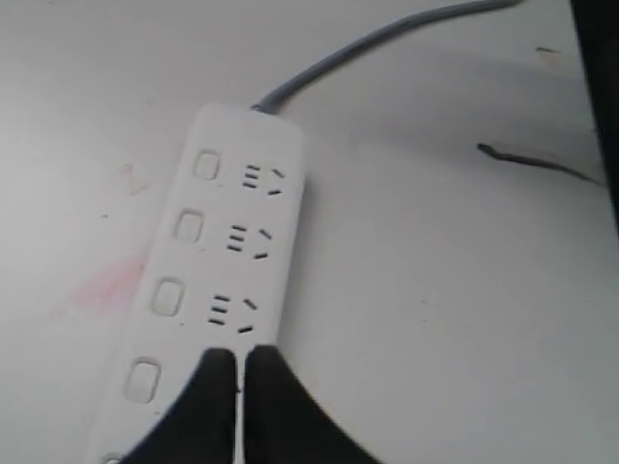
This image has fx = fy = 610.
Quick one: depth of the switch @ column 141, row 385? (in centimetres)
25.6 cm.
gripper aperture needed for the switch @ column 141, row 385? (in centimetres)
1.2 cm.
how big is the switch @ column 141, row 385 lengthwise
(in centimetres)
1.8 cm.
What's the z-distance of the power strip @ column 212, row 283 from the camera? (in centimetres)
28.8 cm.
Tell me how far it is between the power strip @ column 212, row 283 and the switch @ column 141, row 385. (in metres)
0.059 m.
